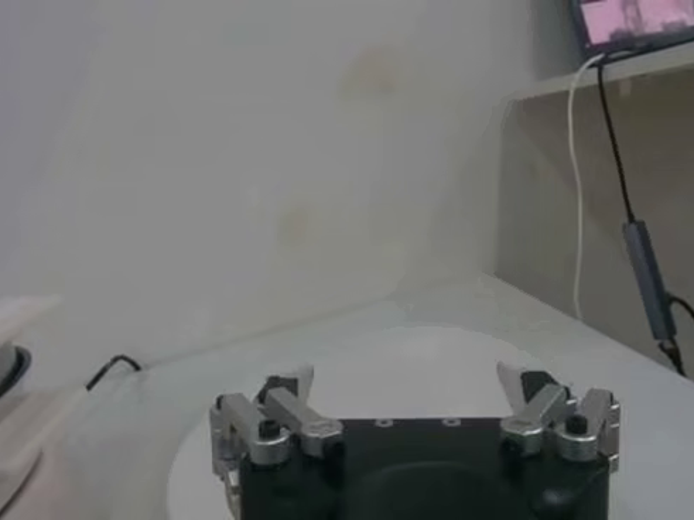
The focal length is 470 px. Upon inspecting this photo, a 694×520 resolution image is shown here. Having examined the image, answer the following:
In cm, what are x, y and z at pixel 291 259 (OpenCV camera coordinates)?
(-7.9, -0.1, 68.9)

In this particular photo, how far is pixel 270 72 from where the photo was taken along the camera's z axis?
633mm

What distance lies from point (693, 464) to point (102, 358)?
2.231 feet

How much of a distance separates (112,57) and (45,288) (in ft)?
1.019

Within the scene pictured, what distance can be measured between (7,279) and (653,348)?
1.036 meters

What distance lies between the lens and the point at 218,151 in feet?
2.101

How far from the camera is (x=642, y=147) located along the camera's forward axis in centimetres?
74.1

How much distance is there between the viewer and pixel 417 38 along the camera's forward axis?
66.0 cm

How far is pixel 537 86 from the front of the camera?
627 mm

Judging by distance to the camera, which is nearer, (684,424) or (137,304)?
(684,424)

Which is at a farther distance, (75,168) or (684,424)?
(75,168)

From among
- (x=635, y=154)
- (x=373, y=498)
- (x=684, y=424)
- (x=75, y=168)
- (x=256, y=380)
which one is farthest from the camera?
(x=635, y=154)

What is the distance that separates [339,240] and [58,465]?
17.49 inches

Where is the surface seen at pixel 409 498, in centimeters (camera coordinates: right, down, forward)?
(1.7, 6.6, 12.7)

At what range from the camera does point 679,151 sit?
75.2 cm

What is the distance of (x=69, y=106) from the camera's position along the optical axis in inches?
24.02

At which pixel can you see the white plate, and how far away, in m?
(396, 353), 0.507 m

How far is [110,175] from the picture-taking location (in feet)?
2.088
